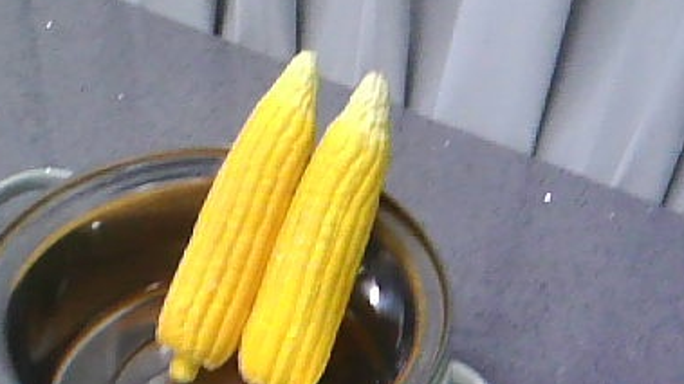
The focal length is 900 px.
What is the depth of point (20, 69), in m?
0.805
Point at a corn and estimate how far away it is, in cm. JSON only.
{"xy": [213, 287], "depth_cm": 47.7}
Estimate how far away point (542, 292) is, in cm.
68.4
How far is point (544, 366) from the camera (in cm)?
62.7
